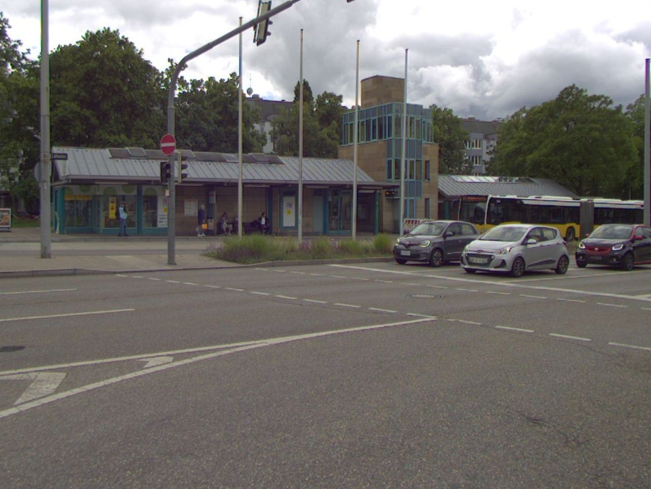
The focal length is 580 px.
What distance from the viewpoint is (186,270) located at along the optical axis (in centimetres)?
1443

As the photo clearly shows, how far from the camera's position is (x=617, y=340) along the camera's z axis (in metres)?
7.53

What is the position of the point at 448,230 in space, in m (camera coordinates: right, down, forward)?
(4.10, -0.50, 20.50)

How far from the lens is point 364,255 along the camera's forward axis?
2121 cm

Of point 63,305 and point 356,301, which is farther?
point 356,301

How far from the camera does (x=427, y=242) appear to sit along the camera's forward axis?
20012 mm

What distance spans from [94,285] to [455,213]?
33651 millimetres

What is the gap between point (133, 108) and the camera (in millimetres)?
53204

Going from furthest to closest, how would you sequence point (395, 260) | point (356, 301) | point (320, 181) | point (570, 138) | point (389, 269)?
point (570, 138)
point (320, 181)
point (395, 260)
point (389, 269)
point (356, 301)

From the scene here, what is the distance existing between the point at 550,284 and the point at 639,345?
7.01 meters

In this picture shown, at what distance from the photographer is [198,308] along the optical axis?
8604mm

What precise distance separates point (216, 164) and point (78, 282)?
74.5ft

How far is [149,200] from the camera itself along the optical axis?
3038cm

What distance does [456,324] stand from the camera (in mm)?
8060

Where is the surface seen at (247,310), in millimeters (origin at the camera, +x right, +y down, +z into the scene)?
(-1167, 931, 8540)

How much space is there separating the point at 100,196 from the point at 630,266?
2308 centimetres

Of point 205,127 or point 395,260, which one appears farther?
point 205,127

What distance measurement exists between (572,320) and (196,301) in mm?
5494

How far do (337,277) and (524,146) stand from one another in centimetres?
5171

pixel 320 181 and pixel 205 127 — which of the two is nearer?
pixel 320 181

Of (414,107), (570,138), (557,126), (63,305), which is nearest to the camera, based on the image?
(63,305)

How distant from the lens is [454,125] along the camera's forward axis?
7757cm

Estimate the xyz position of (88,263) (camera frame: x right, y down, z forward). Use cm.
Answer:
(-617, 48, 1446)
